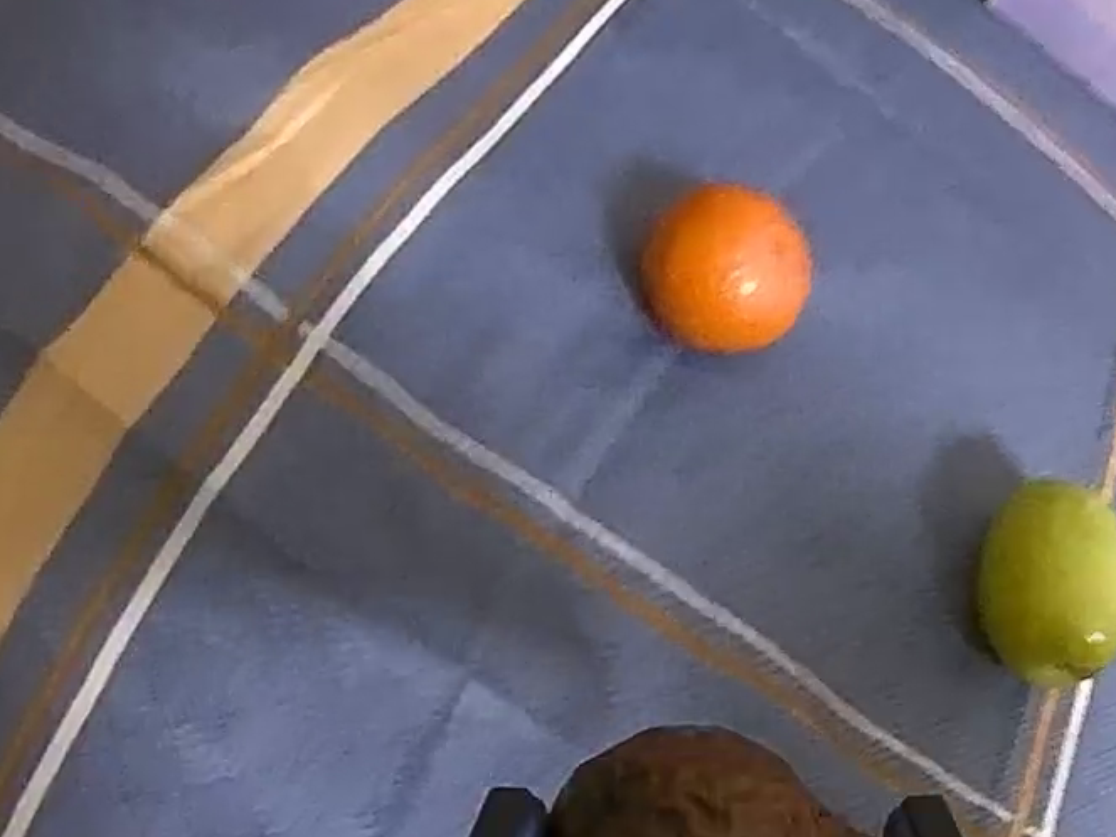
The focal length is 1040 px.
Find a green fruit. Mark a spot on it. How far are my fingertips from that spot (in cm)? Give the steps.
Where the fingertips would meet: at (698, 812), depth ≈ 13.1 cm
Green fruit: at (1056, 570), depth ≈ 22.3 cm
Forward = object depth - fingertip depth = 22.3 - 13.1 = 9.2 cm
Right of the fingertips ≈ 8.0 cm
Down from the fingertips ≈ -2.9 cm
Distance = √(forward² + right² + down²) = √(9.2² + 8.0² + (-2.9)²) = 12.5 cm
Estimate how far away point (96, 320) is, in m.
0.175
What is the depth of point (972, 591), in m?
0.247
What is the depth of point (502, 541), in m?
0.200
